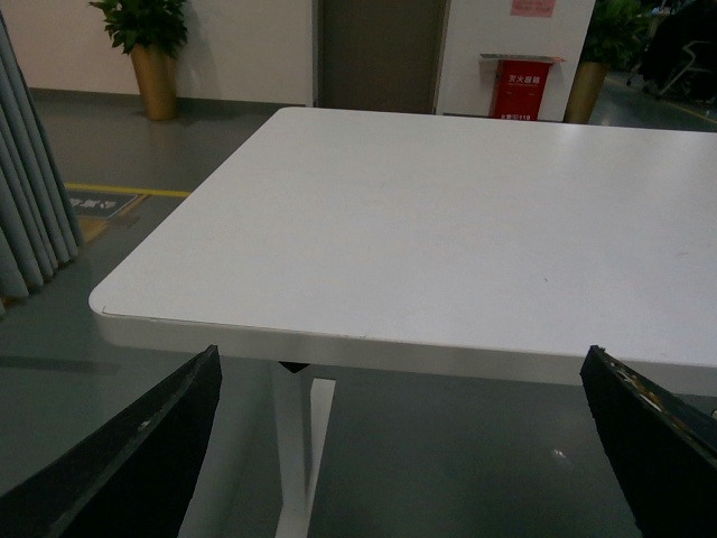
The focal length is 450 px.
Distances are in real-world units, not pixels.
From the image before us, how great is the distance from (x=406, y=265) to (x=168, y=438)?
28.3cm

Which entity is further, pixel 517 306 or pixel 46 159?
pixel 46 159

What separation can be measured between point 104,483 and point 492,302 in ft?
0.915

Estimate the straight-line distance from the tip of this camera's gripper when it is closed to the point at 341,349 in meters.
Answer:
0.177

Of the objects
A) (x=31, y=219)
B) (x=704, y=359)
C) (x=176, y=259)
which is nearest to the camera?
(x=704, y=359)

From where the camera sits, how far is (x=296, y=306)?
296 mm

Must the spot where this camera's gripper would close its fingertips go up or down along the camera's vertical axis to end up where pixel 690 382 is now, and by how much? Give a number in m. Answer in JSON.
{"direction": "down", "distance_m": 0.044}

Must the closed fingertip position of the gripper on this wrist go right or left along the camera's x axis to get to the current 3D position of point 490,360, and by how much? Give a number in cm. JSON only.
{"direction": "right", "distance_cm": 7.1}

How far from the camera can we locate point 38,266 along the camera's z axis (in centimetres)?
166.4

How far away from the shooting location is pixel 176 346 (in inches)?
11.29

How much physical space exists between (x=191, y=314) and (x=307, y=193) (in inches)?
8.83

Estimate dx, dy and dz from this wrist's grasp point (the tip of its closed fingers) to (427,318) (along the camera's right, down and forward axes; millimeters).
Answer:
(36, 7, 188)

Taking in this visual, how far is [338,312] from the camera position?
0.291 m

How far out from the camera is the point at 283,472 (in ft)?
2.090

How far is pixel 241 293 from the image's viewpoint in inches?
12.08

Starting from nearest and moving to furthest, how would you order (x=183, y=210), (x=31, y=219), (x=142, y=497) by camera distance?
(x=142, y=497) < (x=183, y=210) < (x=31, y=219)

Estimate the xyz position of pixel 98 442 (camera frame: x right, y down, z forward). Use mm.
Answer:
(-41, 27, 71)

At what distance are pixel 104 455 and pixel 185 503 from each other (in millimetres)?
26

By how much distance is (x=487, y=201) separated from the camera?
47.1 centimetres

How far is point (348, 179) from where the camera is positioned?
1.671 ft

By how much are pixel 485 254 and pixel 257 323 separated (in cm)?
19.5

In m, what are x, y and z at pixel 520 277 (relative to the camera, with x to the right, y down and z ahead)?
(0.123, 0.001, 0.340)

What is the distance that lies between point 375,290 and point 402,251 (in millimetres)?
64

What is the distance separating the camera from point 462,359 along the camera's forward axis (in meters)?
0.272

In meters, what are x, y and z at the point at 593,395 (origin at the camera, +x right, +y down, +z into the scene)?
(0.051, 0.026, 0.097)

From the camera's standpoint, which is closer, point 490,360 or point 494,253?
point 490,360

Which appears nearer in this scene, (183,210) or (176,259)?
(176,259)
